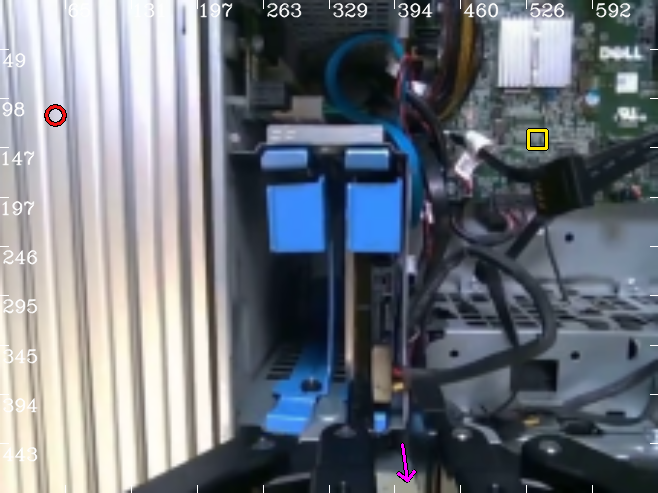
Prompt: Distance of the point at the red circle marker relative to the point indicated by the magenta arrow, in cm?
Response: About 33.3 cm

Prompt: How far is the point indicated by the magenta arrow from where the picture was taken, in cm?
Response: About 18.9 cm

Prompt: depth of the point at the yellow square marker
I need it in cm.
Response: About 31.0 cm

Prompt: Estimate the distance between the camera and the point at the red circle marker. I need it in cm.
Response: About 36.0 cm

